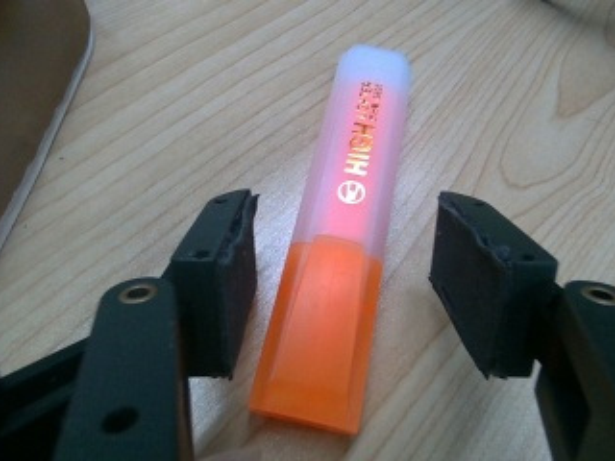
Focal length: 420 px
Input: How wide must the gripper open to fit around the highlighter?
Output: That'd be about 0.9 inches.
